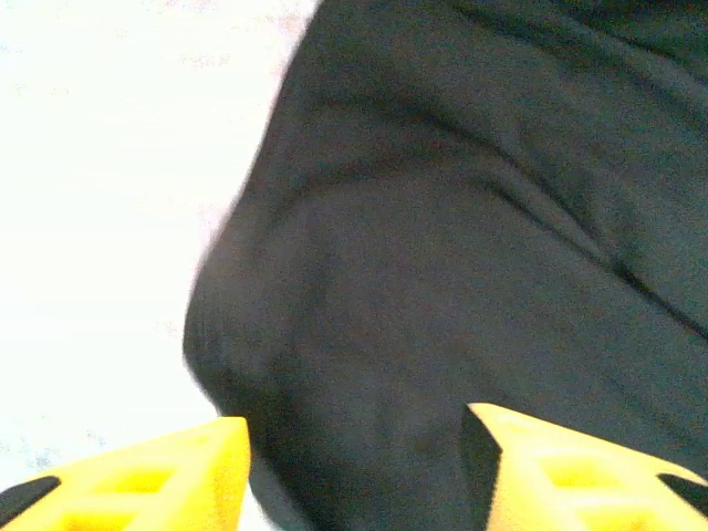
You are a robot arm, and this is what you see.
1. At which pixel can you see a black cloth, and how far away, in cm? Not visible? Then just say "skip".
(443, 245), 17.5 centimetres
2. What's the depth to the surface at (126, 329)?
18.4 centimetres
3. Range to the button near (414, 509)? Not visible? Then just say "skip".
skip
